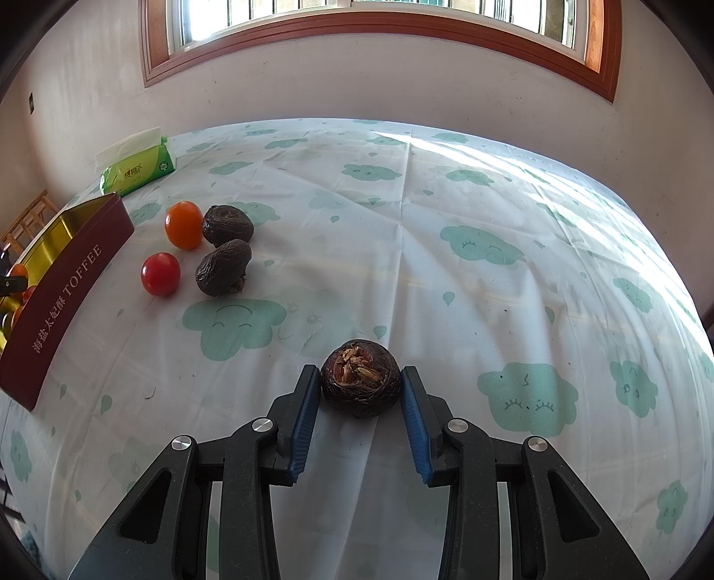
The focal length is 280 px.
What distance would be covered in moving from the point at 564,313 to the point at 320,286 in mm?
170

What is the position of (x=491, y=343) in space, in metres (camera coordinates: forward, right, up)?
(0.139, 0.075, -0.023)

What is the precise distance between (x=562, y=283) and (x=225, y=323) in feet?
0.793

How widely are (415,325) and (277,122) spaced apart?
52.6cm

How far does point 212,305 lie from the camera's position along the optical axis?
0.513 feet

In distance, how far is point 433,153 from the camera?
33.1cm

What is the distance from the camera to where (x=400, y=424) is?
11.4cm

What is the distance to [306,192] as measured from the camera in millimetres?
245

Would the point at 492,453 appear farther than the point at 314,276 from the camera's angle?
No

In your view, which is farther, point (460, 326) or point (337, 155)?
point (337, 155)

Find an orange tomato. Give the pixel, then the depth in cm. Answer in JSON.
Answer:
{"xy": [184, 224], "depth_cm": 17.3}

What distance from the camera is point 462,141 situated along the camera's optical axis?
0.387 m

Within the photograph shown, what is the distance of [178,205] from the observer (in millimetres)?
172

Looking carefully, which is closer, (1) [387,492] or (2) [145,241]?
(1) [387,492]

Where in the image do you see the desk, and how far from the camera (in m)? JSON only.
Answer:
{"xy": [446, 223], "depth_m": 0.212}

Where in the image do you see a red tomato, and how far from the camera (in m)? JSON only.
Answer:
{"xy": [161, 273], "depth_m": 0.147}

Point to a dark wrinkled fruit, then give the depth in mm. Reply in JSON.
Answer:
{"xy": [360, 384], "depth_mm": 106}

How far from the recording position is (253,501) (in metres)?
0.046

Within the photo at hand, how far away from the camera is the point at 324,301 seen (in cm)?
15.9

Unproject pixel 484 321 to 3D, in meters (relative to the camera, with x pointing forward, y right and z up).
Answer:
(0.149, 0.075, -0.011)

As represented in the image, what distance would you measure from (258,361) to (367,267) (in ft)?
0.294
